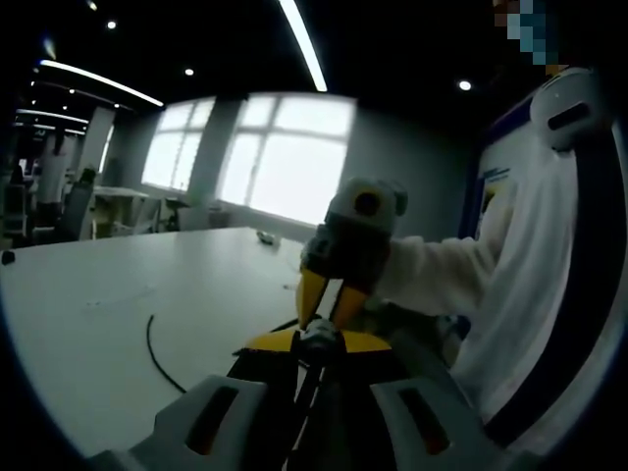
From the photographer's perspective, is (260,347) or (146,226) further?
(146,226)

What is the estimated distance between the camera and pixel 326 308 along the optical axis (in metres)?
0.79

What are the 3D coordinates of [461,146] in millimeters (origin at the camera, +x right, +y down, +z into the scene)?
(1854, -1171, 2003)

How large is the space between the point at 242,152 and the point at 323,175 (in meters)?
1.21

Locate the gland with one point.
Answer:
(319, 337)

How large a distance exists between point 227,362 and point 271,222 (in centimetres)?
232.6

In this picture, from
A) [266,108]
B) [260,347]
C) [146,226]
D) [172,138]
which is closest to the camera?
[260,347]

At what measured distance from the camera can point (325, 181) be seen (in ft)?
8.03

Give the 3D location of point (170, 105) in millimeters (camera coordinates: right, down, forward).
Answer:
(-2944, -2658, 2743)

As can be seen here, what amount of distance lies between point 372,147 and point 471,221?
56.49 inches

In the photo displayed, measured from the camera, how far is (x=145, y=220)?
1.61 m

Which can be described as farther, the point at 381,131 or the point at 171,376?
the point at 381,131

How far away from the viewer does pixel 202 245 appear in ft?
3.71

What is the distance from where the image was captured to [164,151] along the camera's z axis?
2.83 metres

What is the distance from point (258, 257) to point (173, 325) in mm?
848

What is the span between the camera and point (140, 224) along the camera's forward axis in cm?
153.9

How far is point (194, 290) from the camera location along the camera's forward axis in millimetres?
611

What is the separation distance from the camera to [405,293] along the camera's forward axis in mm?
309
